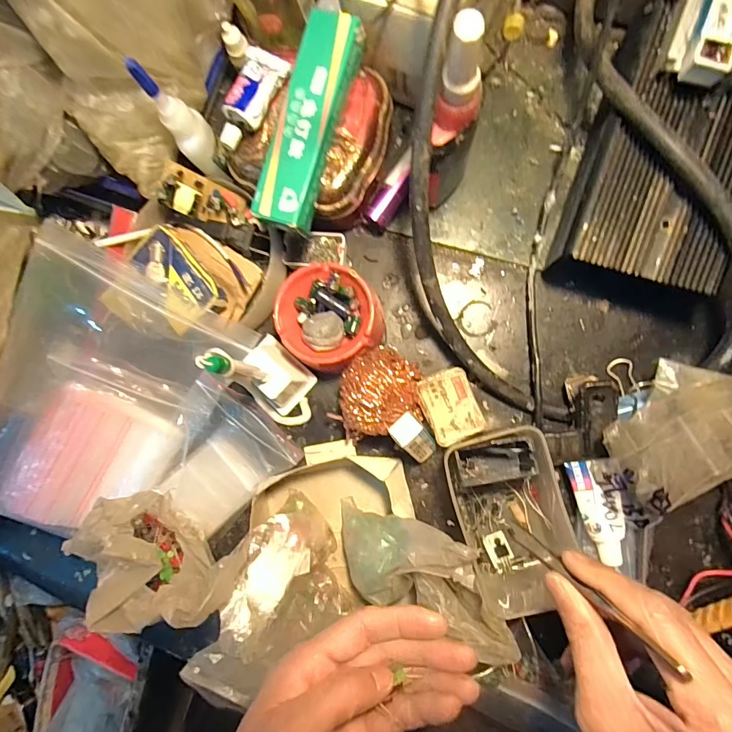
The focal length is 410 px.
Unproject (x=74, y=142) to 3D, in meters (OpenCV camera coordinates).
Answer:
(-0.222, -0.171, 0.312)

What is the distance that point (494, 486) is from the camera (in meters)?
0.331

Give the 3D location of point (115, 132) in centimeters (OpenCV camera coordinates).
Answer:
(-18.6, -17.3, 30.3)

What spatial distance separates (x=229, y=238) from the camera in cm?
33.0

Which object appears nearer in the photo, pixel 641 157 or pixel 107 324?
pixel 641 157

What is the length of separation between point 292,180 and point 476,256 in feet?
0.532

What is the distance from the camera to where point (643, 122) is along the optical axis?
0.853 feet

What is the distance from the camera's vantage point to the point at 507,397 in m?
0.325

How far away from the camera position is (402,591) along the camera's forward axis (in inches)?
11.59

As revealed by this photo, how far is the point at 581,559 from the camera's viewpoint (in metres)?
0.224

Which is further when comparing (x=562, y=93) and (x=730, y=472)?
(x=562, y=93)

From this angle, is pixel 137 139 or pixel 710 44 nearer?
pixel 710 44

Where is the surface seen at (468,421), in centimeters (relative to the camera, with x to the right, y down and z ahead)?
(8.1, 4.4, 32.1)

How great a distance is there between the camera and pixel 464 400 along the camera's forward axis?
321 millimetres

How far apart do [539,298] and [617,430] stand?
12.0 cm

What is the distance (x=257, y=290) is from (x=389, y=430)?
0.160 m

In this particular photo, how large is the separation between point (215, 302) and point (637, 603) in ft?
1.054

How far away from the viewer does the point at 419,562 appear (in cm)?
27.3

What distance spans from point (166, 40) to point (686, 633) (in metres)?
0.453

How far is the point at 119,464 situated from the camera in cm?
34.0

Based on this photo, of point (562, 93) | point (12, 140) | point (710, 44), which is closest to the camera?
point (710, 44)

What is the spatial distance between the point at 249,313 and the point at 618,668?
1.065 feet

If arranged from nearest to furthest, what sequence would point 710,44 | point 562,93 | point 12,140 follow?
point 710,44 → point 12,140 → point 562,93
